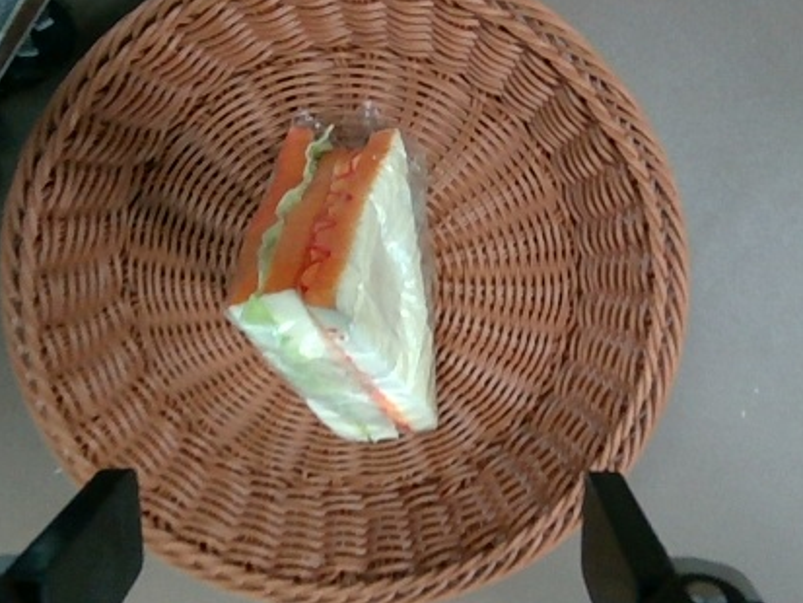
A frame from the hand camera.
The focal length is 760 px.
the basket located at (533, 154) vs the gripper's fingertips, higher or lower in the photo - higher
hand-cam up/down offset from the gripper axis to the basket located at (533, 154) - up 6.1 cm
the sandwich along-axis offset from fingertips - 8.1 cm
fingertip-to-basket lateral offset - right 6.4 cm
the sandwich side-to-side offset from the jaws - left 1.3 cm
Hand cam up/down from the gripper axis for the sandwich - up
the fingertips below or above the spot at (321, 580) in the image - above
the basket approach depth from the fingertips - 19.9 cm
